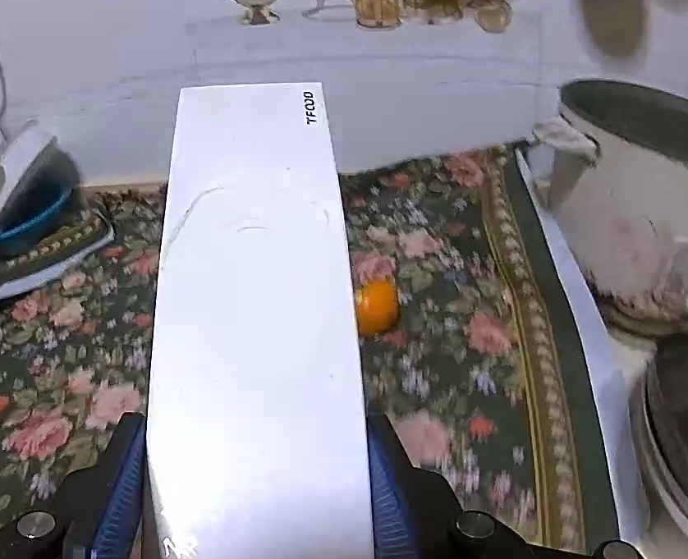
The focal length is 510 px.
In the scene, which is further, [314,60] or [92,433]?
[314,60]

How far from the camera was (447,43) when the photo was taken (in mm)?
530

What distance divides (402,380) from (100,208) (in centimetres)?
49.4

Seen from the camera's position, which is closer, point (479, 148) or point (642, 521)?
point (642, 521)

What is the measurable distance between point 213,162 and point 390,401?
29.5 centimetres

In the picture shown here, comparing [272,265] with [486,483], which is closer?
[272,265]

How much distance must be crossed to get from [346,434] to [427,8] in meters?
0.532

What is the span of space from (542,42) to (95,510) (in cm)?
61.0

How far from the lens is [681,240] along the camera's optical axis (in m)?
0.352

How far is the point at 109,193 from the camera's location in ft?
2.184

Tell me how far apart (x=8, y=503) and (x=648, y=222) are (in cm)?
56.5

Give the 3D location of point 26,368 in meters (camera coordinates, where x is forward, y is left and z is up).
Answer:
(0.425, 0.314, -0.088)

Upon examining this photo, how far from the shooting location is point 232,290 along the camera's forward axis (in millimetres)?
123

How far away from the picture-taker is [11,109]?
60.8 cm

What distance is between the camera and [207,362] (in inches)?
4.49

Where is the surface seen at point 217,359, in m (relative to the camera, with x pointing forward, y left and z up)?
(0.115, 0.030, -0.019)

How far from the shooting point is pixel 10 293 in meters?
0.503

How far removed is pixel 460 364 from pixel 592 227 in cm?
17.2

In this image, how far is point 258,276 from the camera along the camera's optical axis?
126 mm

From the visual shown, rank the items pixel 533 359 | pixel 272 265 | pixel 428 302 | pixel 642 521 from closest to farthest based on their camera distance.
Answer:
pixel 272 265, pixel 642 521, pixel 533 359, pixel 428 302

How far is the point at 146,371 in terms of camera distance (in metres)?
0.423

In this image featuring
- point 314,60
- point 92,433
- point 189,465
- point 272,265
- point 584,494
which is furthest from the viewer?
point 314,60

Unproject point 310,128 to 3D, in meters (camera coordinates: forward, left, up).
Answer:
(0.149, 0.009, 0.046)
